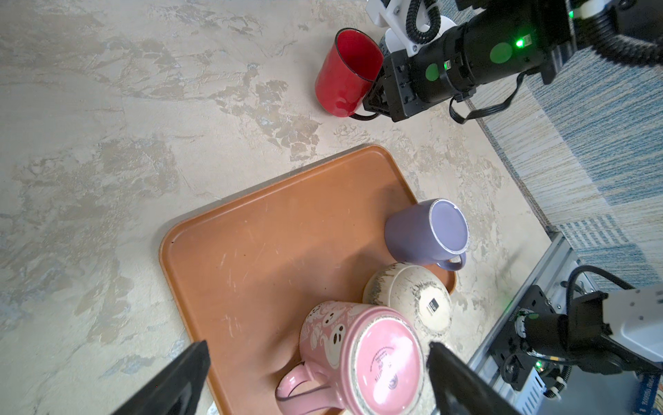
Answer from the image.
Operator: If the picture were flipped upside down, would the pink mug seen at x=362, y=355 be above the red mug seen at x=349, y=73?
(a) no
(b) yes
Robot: b
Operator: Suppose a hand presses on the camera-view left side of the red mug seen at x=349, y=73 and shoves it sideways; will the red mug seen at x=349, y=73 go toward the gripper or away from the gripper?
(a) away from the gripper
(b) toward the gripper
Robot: a
